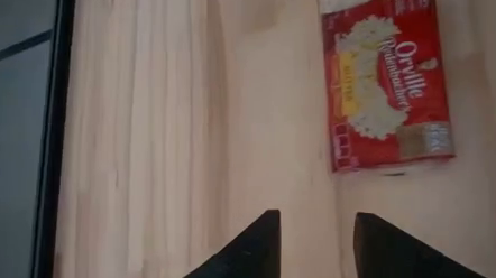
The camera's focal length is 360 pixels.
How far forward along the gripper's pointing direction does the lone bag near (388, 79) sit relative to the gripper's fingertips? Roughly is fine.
Something like 23 cm.
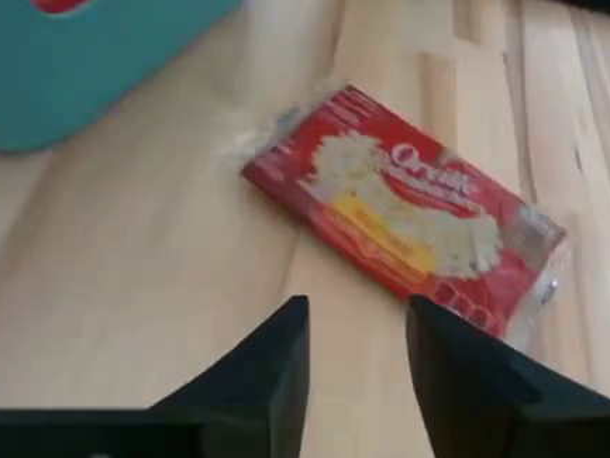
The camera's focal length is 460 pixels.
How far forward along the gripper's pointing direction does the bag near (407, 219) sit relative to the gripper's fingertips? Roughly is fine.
Something like 13 cm.
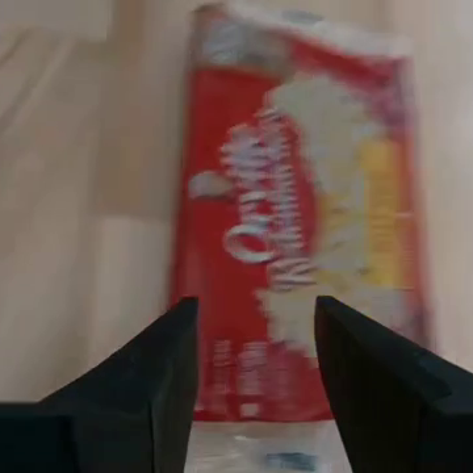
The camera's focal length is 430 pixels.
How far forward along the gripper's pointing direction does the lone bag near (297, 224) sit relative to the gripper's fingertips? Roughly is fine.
Something like 5 cm.
